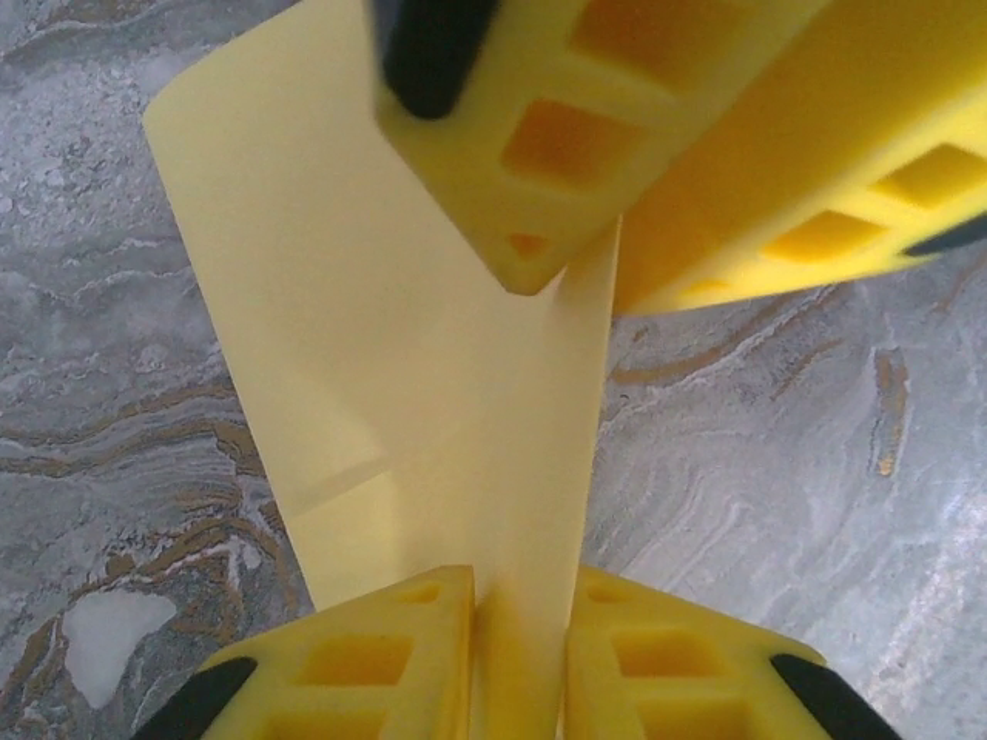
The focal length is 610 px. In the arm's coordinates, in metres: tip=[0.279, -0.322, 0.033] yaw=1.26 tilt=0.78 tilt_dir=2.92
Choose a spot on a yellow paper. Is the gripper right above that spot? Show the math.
Yellow paper: at (420, 400)
Going straight down, the gripper lands at: (509, 598)
Error right in the image ≈ -0.018 m
Error up in the image ≈ 0.035 m
Image right, in the arm's axes = (cos(yaw), sin(yaw)) = (cos(1.26), sin(1.26)) = (0.306, 0.952)
Image up, in the arm's axes = (-sin(yaw), cos(yaw)) = (-0.952, 0.306)
Move = error right × image right + error up × image up = -0.018 × (0.306, 0.952) + 0.035 × (-0.952, 0.306) = (-0.039, -0.006) m
New position = tip + move = (0.279, -0.322) + (-0.039, -0.006) = (0.240, -0.328) m
Distance to move = √((-0.039)² + (-0.006)²) = 0.039 m
Lined up (within 0.02 m)? 0.039 ≥ 0.02, so no
